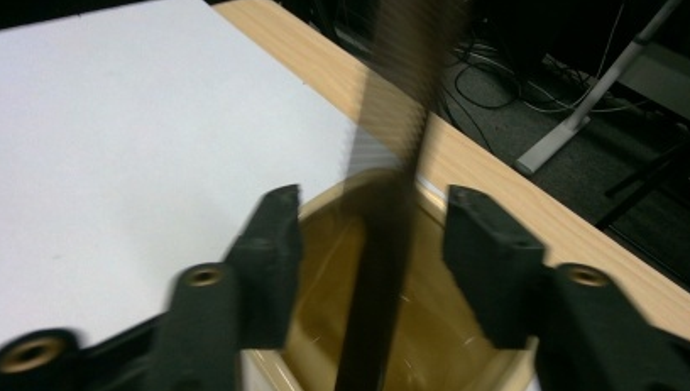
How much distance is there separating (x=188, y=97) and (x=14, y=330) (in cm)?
19.9

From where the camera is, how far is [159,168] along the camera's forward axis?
25.8 centimetres

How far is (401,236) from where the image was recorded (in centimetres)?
9.7

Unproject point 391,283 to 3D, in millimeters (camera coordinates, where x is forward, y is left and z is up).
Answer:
(97, -12, -23)

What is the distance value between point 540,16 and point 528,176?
594 millimetres

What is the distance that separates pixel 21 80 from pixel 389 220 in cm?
34.7

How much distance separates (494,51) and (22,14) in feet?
5.897

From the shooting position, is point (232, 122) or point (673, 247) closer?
point (232, 122)

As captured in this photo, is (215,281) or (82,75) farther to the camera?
(82,75)

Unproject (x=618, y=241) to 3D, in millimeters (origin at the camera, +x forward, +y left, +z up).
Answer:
(1147, -854, -143)

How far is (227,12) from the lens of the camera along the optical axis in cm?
42.9

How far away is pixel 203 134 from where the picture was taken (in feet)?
0.931

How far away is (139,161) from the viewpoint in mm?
259

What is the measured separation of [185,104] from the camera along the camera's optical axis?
30.2 cm

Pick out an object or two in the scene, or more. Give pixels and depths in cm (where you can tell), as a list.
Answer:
- cup (425, 346)
- stick (391, 200): 9.5 cm

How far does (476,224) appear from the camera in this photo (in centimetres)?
8.2

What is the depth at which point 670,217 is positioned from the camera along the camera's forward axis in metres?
1.243

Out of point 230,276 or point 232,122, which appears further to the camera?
point 232,122
